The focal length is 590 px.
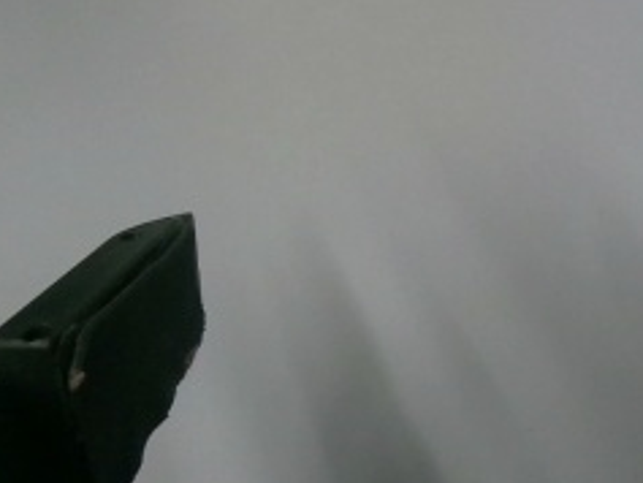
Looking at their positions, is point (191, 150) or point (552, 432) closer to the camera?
point (552, 432)

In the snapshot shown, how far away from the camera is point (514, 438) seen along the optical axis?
0.142 m

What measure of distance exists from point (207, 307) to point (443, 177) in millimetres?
81

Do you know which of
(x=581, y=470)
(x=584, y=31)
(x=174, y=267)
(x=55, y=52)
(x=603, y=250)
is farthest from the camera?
(x=55, y=52)

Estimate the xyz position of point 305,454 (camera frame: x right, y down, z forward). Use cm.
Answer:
(-0.3, 5.3, 15.0)

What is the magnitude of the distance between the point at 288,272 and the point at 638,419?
0.328 ft

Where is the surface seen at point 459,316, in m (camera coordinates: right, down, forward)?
(0.038, 0.020, 0.159)

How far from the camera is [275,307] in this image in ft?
0.558

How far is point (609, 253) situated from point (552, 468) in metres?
0.061

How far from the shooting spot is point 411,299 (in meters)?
0.164

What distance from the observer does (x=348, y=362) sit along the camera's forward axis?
6.25 inches

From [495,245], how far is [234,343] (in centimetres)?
7.8

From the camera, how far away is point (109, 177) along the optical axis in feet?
0.666

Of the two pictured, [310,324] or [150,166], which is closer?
[310,324]

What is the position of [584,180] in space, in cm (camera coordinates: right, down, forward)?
(8.1, -1.9, 17.2)

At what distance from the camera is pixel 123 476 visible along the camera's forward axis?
0.249 ft

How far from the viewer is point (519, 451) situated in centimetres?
14.0

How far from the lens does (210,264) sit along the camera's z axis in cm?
18.0

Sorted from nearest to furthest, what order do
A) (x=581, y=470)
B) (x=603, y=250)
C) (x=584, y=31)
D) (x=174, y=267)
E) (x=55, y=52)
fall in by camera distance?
(x=174, y=267) → (x=581, y=470) → (x=603, y=250) → (x=584, y=31) → (x=55, y=52)

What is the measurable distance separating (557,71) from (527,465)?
0.129 m

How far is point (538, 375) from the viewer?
0.485ft

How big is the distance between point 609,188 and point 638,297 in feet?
0.117

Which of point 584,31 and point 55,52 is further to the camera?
point 55,52
